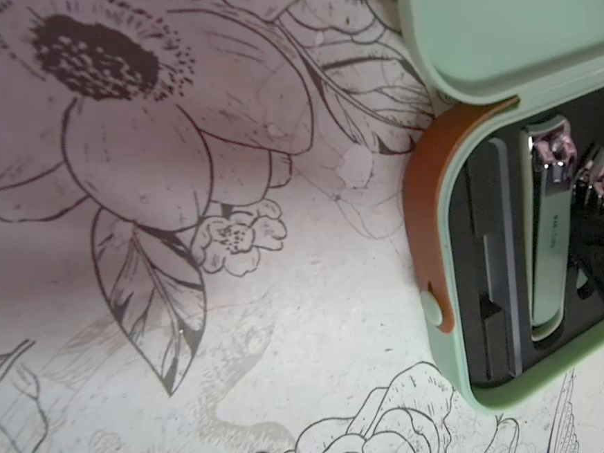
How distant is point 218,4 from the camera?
11.5 centimetres

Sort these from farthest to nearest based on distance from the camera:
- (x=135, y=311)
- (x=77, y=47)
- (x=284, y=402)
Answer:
1. (x=284, y=402)
2. (x=135, y=311)
3. (x=77, y=47)

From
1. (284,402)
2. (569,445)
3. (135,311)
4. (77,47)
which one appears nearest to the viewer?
(77,47)

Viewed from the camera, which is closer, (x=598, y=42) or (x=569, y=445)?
(x=598, y=42)

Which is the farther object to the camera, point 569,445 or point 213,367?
point 569,445

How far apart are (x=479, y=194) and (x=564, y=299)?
0.065m

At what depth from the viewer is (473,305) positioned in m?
0.150

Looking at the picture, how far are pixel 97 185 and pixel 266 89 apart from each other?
4.4 centimetres

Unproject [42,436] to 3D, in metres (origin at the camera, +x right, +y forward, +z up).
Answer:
(-0.062, 0.134, -0.049)

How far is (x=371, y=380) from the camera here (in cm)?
16.3

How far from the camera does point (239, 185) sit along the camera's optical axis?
12.9cm

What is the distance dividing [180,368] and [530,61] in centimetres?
13.0

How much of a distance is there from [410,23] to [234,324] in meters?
0.091

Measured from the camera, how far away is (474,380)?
0.528ft

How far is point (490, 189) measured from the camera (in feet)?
0.447

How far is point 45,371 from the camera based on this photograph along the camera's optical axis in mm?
130

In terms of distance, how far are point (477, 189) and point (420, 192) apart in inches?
0.73

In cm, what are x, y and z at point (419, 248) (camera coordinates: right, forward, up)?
(3.8, 14.4, -0.7)

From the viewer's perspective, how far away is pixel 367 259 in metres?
0.147

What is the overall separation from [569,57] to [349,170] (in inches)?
3.04

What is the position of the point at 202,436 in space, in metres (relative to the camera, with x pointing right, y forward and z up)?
(-0.027, 0.148, -0.058)

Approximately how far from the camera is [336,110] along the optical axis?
130 millimetres

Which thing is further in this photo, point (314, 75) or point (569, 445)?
point (569, 445)
